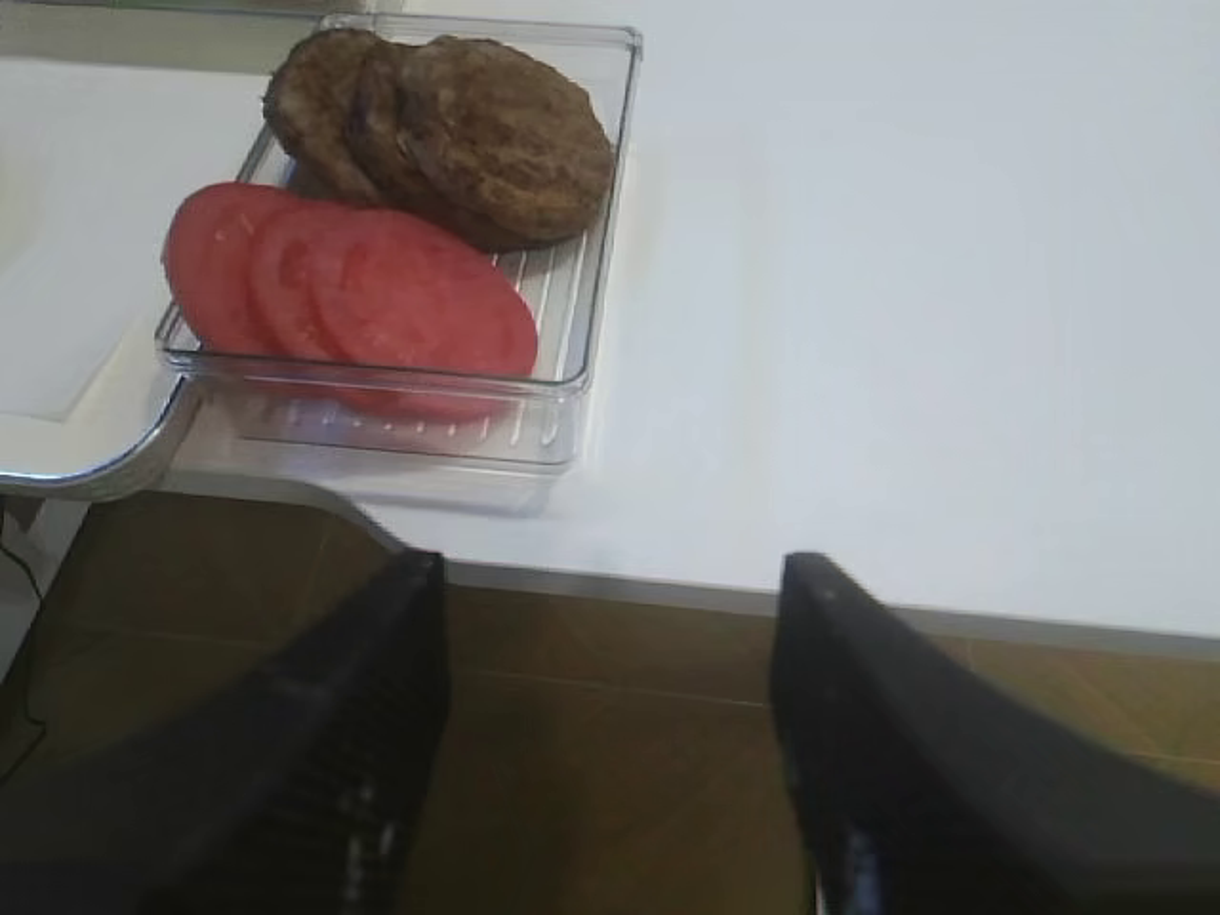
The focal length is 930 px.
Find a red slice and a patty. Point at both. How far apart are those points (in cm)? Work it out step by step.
Red slice: pixel (204, 258), depth ≈ 29.1 cm
Patty: pixel (502, 132), depth ≈ 35.8 cm
Difference across the image ≈ 10.4 cm
Depth difference = 35.8 - 29.1 = 6.7 cm
Straight-line distance = sqrt(difference across the image^2 + depth difference^2) = sqrt(10.4^2 + 6.7^2) = 12.4 cm
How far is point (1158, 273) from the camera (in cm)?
37.2
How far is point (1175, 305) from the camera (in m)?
0.361
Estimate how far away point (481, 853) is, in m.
0.974
